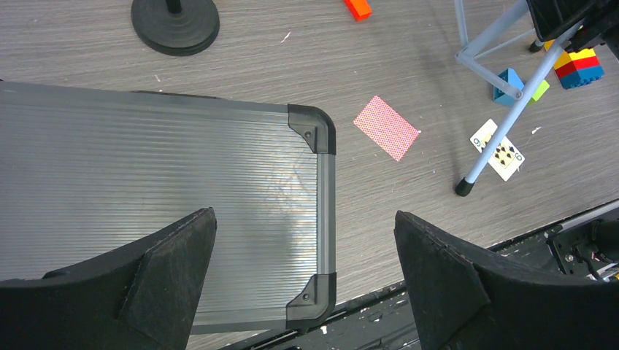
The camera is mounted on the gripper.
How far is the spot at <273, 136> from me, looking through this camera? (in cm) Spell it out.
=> Twenty-nine centimetres
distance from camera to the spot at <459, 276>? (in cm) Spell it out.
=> Eight centimetres
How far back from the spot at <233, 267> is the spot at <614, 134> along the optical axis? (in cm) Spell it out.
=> Thirty-one centimetres
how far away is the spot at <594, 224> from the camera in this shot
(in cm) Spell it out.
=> Fifty centimetres
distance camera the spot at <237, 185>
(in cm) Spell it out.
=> Twenty-eight centimetres
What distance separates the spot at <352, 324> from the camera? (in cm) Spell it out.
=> Thirty-nine centimetres
